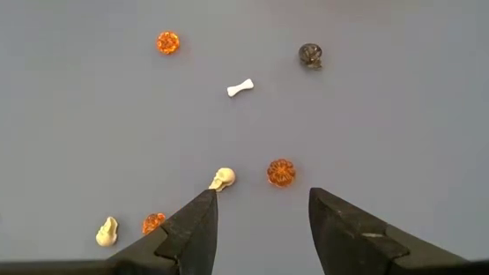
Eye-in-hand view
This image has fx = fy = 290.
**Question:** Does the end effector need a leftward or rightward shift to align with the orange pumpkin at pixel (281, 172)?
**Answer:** Right.

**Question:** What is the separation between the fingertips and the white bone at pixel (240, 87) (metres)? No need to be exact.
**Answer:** Approx. 0.18 m.

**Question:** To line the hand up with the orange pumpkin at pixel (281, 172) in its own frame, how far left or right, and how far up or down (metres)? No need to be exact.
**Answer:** 0.03 m to the right and 0.04 m down.

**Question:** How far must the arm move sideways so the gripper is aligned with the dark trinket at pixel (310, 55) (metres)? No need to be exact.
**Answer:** 0.06 m to the right.

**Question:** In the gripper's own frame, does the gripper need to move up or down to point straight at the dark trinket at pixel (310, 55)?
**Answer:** Up.

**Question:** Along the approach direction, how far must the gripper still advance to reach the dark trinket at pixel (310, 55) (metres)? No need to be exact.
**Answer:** Approx. 0.18 m.

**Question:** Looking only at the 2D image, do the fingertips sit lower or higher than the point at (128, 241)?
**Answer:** Higher.

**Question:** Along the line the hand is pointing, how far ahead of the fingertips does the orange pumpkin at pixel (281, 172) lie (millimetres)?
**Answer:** Approx. 120 mm.

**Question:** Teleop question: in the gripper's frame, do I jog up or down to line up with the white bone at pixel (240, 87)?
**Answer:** Up.

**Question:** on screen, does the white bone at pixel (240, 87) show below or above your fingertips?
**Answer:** Above.

